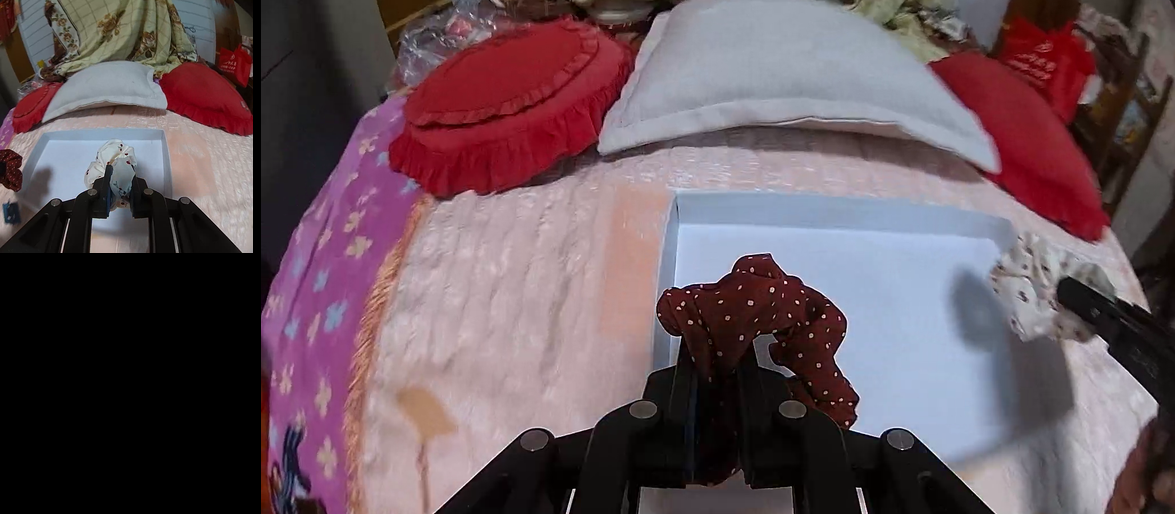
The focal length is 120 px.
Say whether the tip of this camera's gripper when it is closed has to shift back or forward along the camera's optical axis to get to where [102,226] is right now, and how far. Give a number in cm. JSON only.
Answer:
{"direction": "forward", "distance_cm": 2.1}

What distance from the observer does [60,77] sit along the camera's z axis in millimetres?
699

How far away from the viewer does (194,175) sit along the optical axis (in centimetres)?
19.4

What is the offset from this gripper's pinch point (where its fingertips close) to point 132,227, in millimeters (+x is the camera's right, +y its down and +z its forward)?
(23, 112, 18)

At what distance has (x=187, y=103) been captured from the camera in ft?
1.056

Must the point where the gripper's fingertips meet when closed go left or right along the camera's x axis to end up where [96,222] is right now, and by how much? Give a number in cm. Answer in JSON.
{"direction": "left", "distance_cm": 3.8}

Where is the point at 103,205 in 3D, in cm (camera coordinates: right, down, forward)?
(-1.4, 5.0, 6.3)

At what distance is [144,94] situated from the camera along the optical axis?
0.968ft

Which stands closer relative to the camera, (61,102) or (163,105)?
(163,105)

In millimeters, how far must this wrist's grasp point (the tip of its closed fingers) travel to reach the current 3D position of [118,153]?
20

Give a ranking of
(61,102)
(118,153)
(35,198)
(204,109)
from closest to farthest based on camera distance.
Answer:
(118,153)
(35,198)
(204,109)
(61,102)

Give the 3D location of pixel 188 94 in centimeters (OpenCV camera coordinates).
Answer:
(18.7, -9.9, 32.1)

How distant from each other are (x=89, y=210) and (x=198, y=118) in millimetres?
335

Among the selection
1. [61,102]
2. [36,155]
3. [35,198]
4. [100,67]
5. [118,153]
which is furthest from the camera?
[100,67]

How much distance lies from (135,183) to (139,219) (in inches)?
4.92

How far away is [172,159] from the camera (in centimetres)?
22.8

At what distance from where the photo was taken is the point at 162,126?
0.292 m

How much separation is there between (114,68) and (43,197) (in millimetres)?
414

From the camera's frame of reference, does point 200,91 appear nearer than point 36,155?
No

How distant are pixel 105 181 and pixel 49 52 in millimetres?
1254

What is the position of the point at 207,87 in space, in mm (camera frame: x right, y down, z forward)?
(251, -126, 296)

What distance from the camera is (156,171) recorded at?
0.214 m

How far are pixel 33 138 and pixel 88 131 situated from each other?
243mm

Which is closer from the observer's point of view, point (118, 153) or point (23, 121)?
point (118, 153)

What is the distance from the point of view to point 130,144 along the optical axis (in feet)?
0.884

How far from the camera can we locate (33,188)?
0.655 feet

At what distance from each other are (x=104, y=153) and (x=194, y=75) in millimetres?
389
